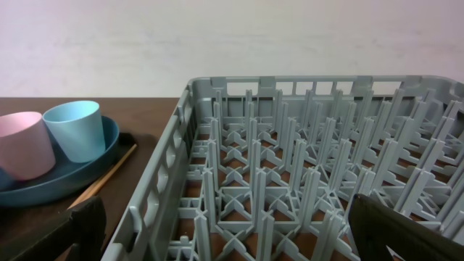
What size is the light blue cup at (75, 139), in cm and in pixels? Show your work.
Actual size ≈ 9.8 cm
Endpoints: (69, 102), (80, 162)
Apparent size = √((80 - 69)² + (162 - 102)²) = 61 px
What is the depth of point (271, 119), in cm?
47.1
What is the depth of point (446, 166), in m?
0.36
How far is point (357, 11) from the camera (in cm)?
50.2
